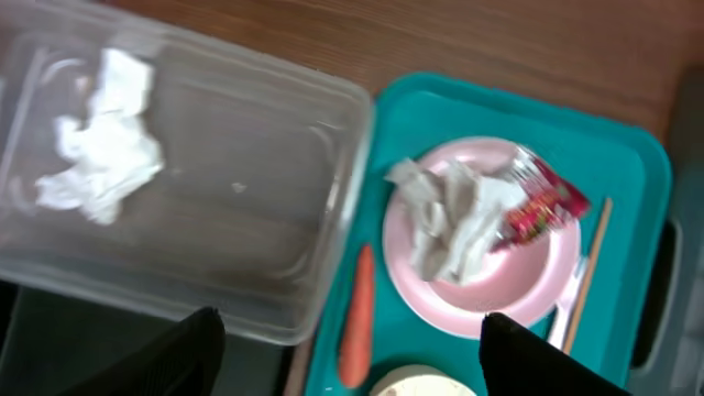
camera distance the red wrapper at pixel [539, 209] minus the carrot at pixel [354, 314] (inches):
-2.1
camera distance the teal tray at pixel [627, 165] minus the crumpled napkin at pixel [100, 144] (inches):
2.7
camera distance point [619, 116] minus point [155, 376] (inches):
11.8
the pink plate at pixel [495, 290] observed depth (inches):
13.0
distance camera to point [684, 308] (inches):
12.3
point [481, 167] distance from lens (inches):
13.1
